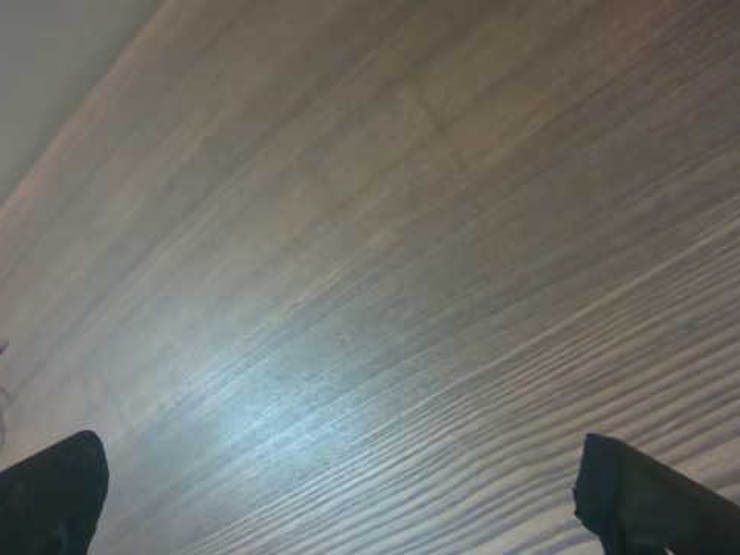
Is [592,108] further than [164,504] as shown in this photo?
No

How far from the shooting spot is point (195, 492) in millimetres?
473

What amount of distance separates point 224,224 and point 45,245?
0.294 metres

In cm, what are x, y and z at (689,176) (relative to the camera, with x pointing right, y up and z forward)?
(19.8, 6.3, 31.5)

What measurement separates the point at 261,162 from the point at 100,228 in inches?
9.22

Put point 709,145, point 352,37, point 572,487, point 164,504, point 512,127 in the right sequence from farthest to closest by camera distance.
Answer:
point 164,504
point 352,37
point 512,127
point 572,487
point 709,145

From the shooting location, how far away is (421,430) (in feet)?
1.247

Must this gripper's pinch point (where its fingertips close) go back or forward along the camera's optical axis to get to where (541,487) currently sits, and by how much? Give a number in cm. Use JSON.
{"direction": "forward", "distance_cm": 24.6}

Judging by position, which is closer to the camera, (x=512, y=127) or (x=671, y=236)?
(x=671, y=236)

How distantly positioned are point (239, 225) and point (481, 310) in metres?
0.240

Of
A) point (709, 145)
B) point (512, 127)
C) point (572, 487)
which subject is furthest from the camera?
point (512, 127)

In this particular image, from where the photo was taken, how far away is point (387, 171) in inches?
15.95

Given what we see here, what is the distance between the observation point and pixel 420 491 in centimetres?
37.8

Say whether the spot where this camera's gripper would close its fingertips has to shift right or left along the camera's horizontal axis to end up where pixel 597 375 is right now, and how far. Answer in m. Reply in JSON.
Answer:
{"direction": "right", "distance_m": 0.152}

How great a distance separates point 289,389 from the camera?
0.434m

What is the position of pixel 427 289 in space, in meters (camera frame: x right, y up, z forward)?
(0.044, -0.009, 0.385)

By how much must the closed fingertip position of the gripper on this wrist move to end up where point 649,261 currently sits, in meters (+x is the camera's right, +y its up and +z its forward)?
(0.181, 0.045, 0.228)

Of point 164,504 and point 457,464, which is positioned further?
point 164,504

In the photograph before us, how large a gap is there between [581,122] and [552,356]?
0.161 metres

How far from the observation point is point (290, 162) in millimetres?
447

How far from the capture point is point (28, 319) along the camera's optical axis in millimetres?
611

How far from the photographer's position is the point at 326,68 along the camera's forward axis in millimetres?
438

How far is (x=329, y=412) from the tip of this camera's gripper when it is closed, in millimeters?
331

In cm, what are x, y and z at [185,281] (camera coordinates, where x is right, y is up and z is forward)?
(-18.6, -0.4, 49.5)

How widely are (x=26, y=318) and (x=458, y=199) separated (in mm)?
565

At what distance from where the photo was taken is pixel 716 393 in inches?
11.94

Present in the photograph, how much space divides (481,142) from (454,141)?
21mm
